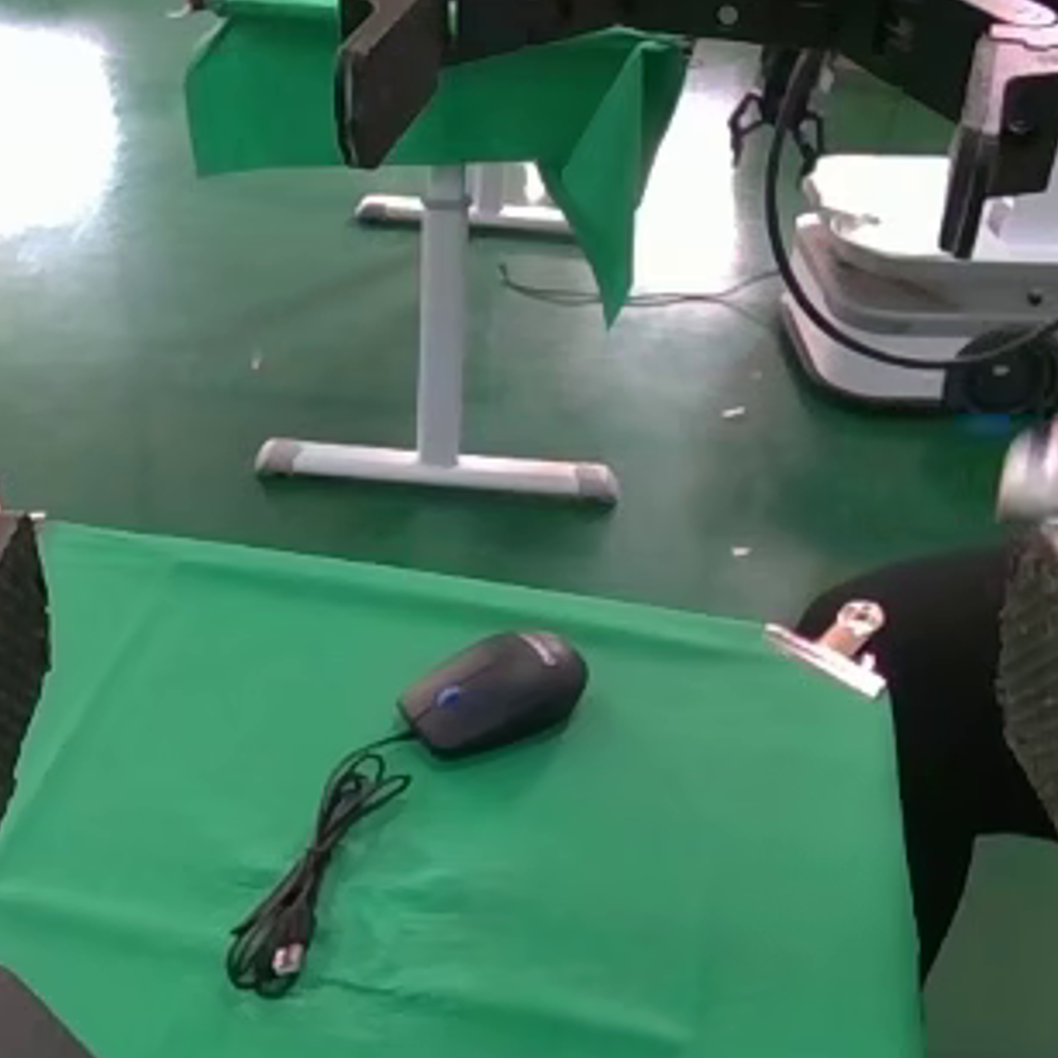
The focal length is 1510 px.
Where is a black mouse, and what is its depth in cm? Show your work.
Pixel: (497, 687)
Endpoints: (404, 728), (580, 658)
Size in pixels = √((580 − 404)² + (728 − 658)²) = 189 px
Actual size ≈ 10.5 cm
Distance from the camera = focal length × actual size ÷ size in pixels = 1510 × 10.5 ÷ 189 = 83.9 cm
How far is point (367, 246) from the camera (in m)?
3.40
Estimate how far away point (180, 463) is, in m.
2.64
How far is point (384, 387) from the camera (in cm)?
288.4
